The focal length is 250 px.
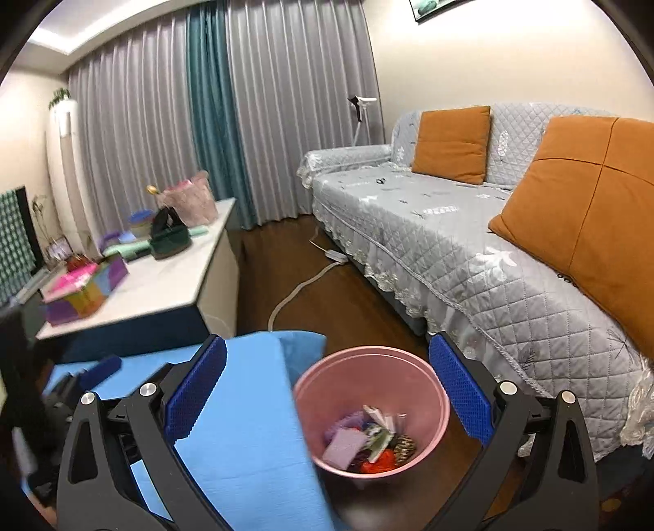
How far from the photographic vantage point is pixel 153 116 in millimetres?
1494

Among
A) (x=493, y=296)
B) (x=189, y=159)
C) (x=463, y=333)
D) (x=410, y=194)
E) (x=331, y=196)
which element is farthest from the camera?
(x=189, y=159)

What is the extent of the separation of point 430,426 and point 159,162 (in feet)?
7.992

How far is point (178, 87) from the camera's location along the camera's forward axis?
1454 millimetres

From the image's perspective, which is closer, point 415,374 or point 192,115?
point 415,374

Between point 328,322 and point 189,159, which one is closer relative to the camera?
point 328,322

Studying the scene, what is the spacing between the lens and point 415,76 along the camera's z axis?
1362mm

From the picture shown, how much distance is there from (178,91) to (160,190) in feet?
3.017

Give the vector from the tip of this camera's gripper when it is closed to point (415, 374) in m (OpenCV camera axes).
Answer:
(0.155, 0.152, 0.270)

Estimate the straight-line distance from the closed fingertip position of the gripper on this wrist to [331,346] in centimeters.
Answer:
73.3

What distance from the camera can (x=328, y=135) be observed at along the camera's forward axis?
204.7cm

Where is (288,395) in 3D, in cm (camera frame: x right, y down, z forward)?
(-5.6, 18.6, 33.2)

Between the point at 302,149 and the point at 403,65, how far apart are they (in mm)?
1152

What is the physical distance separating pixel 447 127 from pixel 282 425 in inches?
53.78

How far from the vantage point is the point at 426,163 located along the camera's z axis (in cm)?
120.4

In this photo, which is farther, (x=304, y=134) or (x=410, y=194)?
(x=304, y=134)

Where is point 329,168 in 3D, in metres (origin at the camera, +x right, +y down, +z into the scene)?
(0.016, -0.685, 1.643)

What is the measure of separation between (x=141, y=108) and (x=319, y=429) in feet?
8.422

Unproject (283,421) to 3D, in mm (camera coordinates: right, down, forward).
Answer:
(-58, 207, 291)

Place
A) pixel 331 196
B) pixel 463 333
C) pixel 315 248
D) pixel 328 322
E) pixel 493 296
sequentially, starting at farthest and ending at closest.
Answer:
pixel 315 248 > pixel 331 196 > pixel 328 322 > pixel 463 333 > pixel 493 296

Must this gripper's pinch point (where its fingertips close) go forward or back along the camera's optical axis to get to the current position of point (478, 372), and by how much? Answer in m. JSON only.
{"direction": "back", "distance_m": 0.055}

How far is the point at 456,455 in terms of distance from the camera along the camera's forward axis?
406 millimetres

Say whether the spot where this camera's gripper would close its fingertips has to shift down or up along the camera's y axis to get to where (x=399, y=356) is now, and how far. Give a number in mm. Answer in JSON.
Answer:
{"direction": "down", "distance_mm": 122}

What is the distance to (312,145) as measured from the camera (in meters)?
2.050

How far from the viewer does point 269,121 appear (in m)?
1.853

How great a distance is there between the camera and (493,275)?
0.377 meters

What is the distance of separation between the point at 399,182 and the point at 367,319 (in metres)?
0.654
